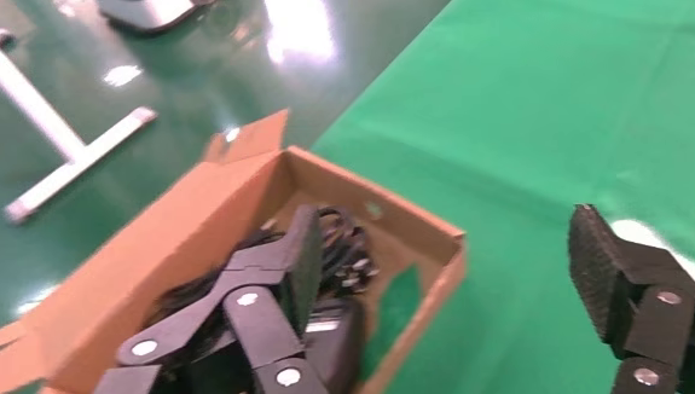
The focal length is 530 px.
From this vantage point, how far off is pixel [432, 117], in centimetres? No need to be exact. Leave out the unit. 50
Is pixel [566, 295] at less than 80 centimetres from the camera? yes
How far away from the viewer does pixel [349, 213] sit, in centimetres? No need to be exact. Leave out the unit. 43
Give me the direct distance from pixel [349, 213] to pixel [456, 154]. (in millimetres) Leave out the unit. 117
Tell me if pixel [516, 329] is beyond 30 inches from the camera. no
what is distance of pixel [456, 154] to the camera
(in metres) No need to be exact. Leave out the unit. 0.47
